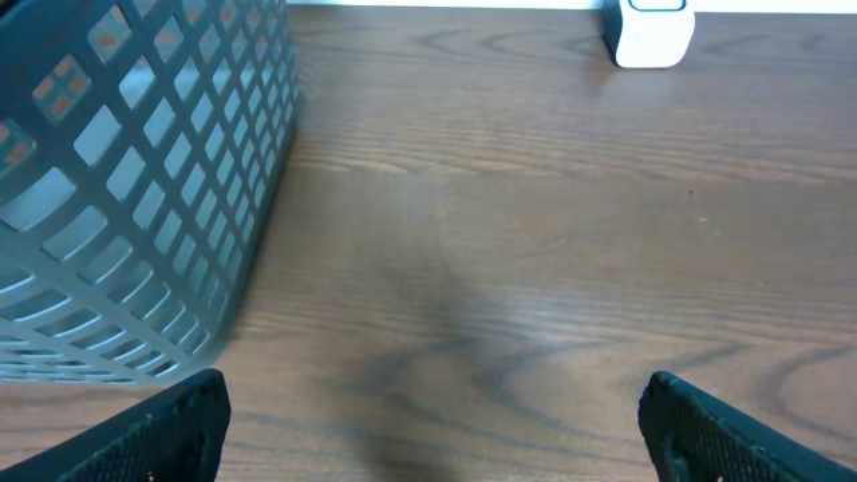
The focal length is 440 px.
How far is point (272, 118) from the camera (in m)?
0.381
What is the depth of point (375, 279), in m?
0.378
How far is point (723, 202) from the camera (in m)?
0.431
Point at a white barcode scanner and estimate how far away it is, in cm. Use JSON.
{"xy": [647, 26], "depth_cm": 51.1}
